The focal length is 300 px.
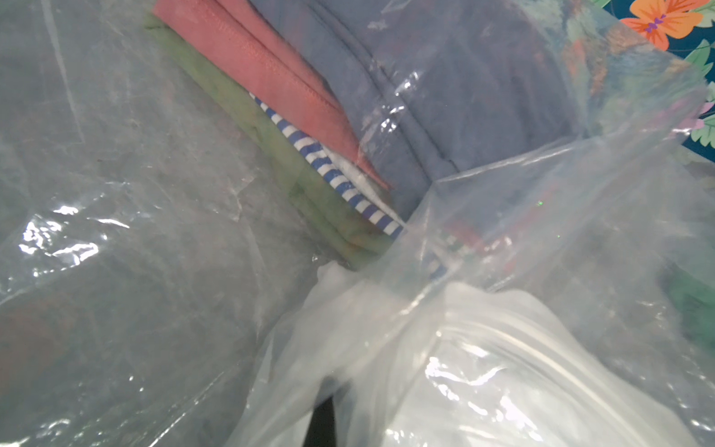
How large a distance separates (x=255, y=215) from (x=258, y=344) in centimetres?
6.8

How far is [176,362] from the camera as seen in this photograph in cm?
14.0

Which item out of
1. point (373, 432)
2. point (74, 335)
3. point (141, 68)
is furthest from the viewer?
point (141, 68)

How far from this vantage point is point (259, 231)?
176 mm

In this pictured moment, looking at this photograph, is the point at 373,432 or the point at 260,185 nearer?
the point at 373,432

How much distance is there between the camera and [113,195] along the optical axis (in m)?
0.16

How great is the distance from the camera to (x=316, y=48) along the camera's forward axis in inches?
6.42

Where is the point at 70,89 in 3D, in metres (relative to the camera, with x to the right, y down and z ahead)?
(-0.173, -0.076, 0.174)

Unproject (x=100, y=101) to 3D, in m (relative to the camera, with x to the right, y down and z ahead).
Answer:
(-0.157, -0.070, 0.177)

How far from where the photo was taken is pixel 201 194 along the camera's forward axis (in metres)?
0.17

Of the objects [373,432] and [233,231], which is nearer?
[373,432]

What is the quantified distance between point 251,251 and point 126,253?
0.06m

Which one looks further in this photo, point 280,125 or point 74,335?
point 280,125

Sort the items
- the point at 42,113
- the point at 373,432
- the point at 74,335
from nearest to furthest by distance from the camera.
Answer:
the point at 373,432
the point at 74,335
the point at 42,113

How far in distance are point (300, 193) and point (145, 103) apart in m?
0.11

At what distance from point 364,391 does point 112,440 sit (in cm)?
11.5

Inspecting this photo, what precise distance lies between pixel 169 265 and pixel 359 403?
12.5cm

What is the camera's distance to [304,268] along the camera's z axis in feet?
0.58

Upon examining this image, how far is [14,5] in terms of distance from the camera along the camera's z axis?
18.4cm

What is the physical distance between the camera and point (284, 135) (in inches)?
7.65

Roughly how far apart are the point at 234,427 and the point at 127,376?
52mm

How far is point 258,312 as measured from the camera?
6.28 inches

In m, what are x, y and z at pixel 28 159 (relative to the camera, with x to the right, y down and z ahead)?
(-0.174, -0.032, 0.153)
